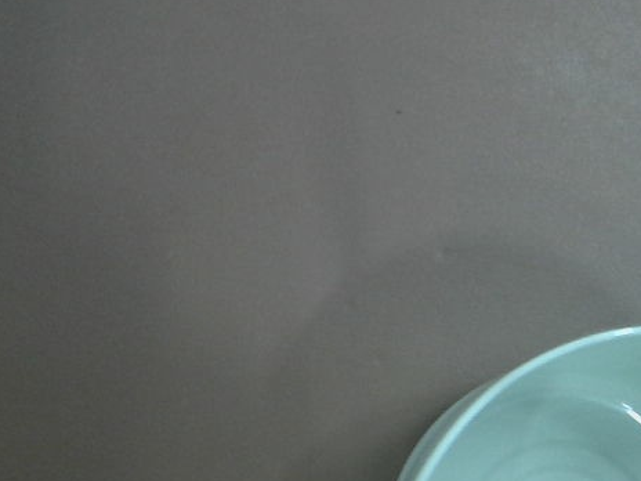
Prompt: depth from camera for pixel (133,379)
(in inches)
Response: About 6.3 in

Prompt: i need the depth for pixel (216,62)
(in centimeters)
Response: About 17.4 cm

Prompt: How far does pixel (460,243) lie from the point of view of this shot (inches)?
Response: About 6.9 in

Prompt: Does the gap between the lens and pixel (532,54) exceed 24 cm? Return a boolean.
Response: False

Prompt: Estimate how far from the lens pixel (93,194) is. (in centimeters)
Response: About 16.6 cm

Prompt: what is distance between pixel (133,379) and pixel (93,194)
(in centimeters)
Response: About 4.8 cm

